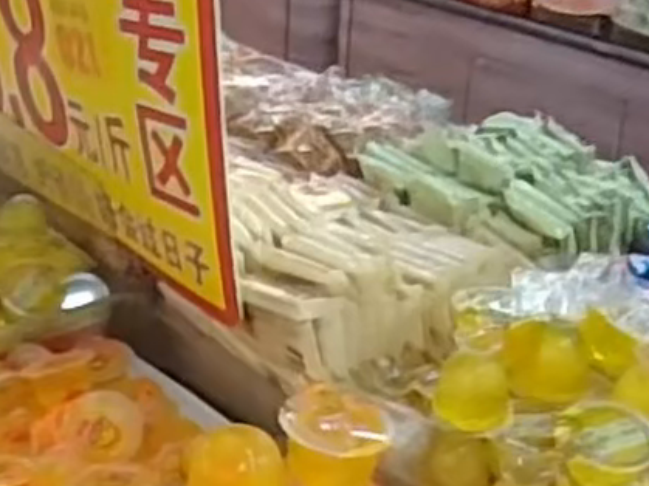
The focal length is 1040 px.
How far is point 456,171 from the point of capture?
1.15 metres

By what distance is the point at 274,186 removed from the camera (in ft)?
3.48

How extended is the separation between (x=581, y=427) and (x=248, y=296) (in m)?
0.30

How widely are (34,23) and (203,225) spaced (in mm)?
300

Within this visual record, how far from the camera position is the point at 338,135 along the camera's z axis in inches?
49.99

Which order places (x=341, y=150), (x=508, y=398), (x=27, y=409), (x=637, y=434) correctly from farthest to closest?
(x=341, y=150)
(x=27, y=409)
(x=508, y=398)
(x=637, y=434)

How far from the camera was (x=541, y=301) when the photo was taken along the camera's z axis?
0.92 m

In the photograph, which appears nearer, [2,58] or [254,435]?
[254,435]

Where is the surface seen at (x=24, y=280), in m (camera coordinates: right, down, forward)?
(-0.317, 0.040, 1.088)

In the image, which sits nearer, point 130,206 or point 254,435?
point 254,435

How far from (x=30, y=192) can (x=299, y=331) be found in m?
0.49

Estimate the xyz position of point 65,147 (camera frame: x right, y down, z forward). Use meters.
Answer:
(-0.268, -0.099, 1.072)

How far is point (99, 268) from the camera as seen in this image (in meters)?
1.16

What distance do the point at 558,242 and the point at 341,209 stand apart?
0.22m

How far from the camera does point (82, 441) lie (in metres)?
0.87

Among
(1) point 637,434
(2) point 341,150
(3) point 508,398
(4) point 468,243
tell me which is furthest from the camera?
(2) point 341,150

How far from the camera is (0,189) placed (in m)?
1.30

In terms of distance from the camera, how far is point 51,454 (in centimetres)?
86.2

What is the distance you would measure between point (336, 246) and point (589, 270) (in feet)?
0.72

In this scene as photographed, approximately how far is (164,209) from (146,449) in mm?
218

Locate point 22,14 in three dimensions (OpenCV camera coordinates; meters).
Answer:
(-0.304, -0.230, 1.039)

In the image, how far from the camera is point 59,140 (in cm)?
108.4

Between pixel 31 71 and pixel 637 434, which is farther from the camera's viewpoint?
pixel 31 71
